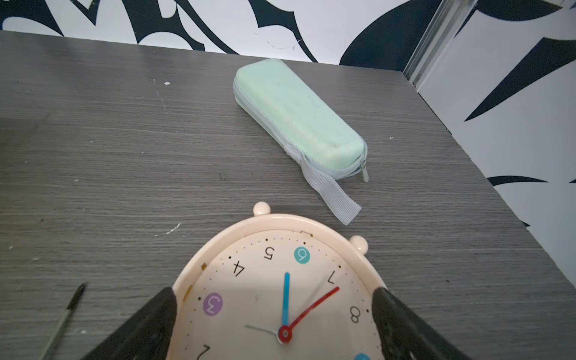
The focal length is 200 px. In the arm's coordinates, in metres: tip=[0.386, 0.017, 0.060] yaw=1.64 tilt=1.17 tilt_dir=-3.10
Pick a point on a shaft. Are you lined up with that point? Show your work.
Shaft: at (67, 311)
Spot straight below the gripper: (276, 304)
Gap right in the picture: about -0.125 m
Gap up in the picture: about 0.000 m
Picture right, in the arm's axes = (cos(yaw), sin(yaw)) = (cos(1.64), sin(1.64)) = (-0.069, 0.998)
Picture up, in the arm's axes = (-sin(yaw), cos(yaw)) = (-0.998, -0.069)
Move = gap right * picture right + gap up * picture up = -0.125 * (-0.069, 0.998) + 0.000 * (-0.998, -0.069) = (0.009, -0.125) m
New position = tip + move = (0.386, 0.017) + (0.009, -0.125) = (0.395, -0.108) m
Length of the move = sqrt(0.009^2 + (-0.125)^2) = 0.125 m
Lined up (within 0.02 m)? 0.125 >= 0.02, so no
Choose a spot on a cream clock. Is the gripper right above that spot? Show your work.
Cream clock: at (280, 265)
Spot straight below the gripper: (276, 304)
Gap right in the picture: about 0.002 m
Gap up in the picture: about 0.021 m
Picture right, in the arm's axes = (cos(yaw), sin(yaw)) = (cos(1.64), sin(1.64)) = (-0.069, 0.998)
Picture up, in the arm's axes = (-sin(yaw), cos(yaw)) = (-0.998, -0.069)
Move = gap right * picture right + gap up * picture up = 0.002 * (-0.069, 0.998) + 0.021 * (-0.998, -0.069) = (-0.021, 0.001) m
New position = tip + move = (0.386, 0.017) + (-0.021, 0.001) = (0.365, 0.018) m
Length of the move = sqrt((-0.021)^2 + 0.001^2) = 0.021 m
Lined up (within 0.02 m)? 0.021 >= 0.02, so no
